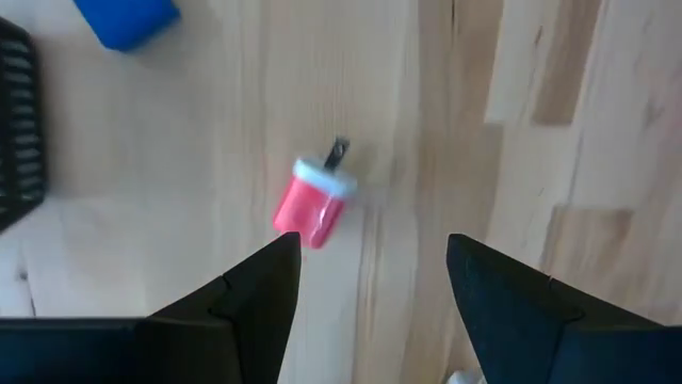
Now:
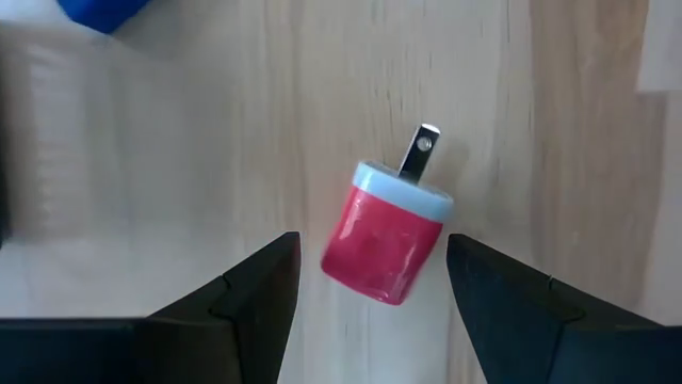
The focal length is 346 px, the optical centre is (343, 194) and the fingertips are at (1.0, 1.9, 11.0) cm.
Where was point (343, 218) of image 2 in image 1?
[285, 195]
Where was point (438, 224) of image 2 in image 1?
[342, 201]
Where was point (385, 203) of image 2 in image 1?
[311, 186]
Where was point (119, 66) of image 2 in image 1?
[134, 78]
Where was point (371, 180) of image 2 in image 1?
[303, 172]
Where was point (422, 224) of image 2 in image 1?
[334, 200]
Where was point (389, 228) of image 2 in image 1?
[314, 203]
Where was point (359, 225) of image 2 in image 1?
[295, 200]
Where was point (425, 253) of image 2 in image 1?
[336, 218]
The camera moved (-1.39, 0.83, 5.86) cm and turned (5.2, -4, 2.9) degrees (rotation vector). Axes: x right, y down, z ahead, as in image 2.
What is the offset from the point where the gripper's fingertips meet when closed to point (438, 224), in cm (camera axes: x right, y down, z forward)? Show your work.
Match in image 1: (342, 201)
Lens distortion: small
With the camera's turn undone = (342, 201) rotated by (-5.2, 4, -2.9) degrees = (367, 232)
Disparity in x = 367 − 438 = -71 px
Pixels from centre = 367 − 343 = 24 px
Depth = (focal length × move right − pixels from centre × move ahead) / disparity = (346 × (-1.39) − 24 × 5.86) / (-71) = (-480.94 − 140.64) / (-71) = -621.58 / (-71) = 8.8 cm
Right of the camera = (x − centre x) × depth / focal length = (438 − 343) × 8.8 / 346 = 2.4 cm
Down from the camera = (y − centre y) × depth / focal length = (224 − 194) × 8.8 / 346 = 0.8 cm
From the fingertips = (right, down, depth) − fingertips = (2.4, 0.8, 8.8) − (1.0, 1.9, 11.0) = (1.4, -1.1, -2.2) cm
Between the fingers? no
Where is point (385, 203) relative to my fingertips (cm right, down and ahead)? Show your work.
Match in image 1: (311, 186)
Lens distortion: small
With the camera's turn undone = (311, 186) rotated by (-5.2, 4, -2.9) degrees = (336, 218)
Disparity in x = 336 − 385 = -49 px
Pixels from centre = 336 − 343 = -7 px
Depth = (focal length × move right − pixels from centre × move ahead) / disparity = (346 × (-1.39) − (-7) × 5.86) / (-49) = (-480.94 − (-41.02)) / (-49) = -439.92 / (-49) = 9.0 cm
Right of the camera = (x − centre x) × depth / focal length = (385 − 343) × 9.0 / 346 = 1.1 cm
Down from the camera = (y − centre y) × depth / focal length = (203 − 194) × 9.0 / 346 = 0.2 cm
From the fingertips = (right, down, depth) − fingertips = (1.1, 0.2, 9.0) − (1.0, 1.9, 11.0) = (0.1, -1.7, -2.0) cm
Between the fingers? no
